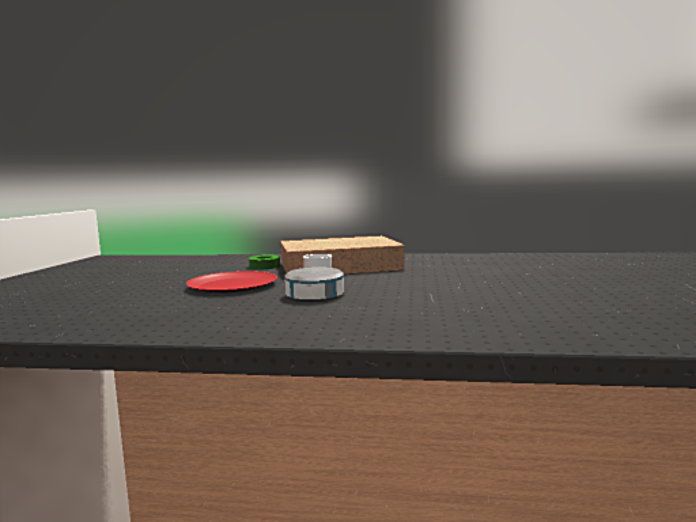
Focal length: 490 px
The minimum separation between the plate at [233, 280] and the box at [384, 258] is 29 mm.
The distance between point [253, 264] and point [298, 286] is 286 mm.
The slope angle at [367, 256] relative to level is 90°.
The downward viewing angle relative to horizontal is 10°.
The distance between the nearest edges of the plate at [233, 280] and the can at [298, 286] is 45 mm.
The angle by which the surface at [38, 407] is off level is 90°.
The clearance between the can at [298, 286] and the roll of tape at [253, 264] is 203 mm.
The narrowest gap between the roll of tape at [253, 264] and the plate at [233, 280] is 72 mm.
